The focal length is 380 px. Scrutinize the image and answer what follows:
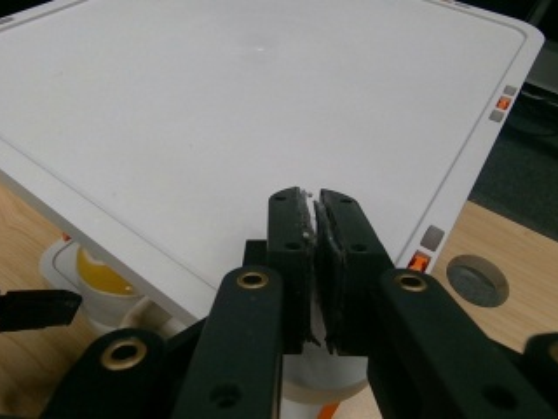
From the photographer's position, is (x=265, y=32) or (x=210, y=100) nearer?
(x=210, y=100)

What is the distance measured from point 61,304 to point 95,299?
0.077 ft

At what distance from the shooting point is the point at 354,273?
75mm

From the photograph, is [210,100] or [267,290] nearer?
[267,290]

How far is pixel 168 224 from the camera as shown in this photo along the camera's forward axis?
0.118 m

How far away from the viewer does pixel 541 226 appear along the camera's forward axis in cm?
124.3

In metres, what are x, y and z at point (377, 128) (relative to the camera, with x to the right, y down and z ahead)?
(0.041, -0.034, 0.159)

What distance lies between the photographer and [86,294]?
249mm

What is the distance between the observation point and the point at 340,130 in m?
0.157

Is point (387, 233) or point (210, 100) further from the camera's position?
point (210, 100)

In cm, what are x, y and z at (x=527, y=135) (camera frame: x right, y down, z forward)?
(103.2, -30.8, 156.4)

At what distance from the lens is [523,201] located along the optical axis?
131.2cm

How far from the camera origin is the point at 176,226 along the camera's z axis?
0.118m

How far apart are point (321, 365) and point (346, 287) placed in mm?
17

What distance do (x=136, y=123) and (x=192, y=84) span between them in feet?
0.117

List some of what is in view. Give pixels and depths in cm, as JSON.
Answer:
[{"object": "white lid", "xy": [215, 114], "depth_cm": 15.9}]

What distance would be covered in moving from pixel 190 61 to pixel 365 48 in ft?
0.307

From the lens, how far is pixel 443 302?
0.064 metres
